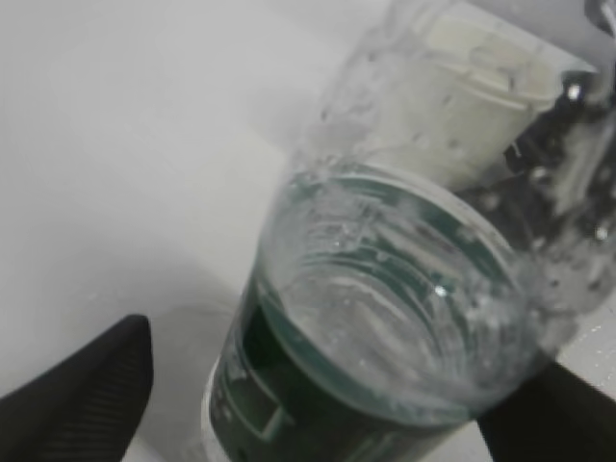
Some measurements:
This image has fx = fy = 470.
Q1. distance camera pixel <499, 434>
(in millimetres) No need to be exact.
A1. 105 mm.

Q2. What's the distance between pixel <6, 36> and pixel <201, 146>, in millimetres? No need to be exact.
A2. 129 mm.

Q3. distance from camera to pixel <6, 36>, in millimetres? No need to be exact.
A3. 261 mm.

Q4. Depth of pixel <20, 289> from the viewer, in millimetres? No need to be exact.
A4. 159 mm.

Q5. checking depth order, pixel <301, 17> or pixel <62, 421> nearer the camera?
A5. Pixel <62, 421>.

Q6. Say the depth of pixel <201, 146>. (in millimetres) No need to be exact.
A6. 242 mm.

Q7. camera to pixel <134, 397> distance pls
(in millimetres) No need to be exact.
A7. 107 mm.

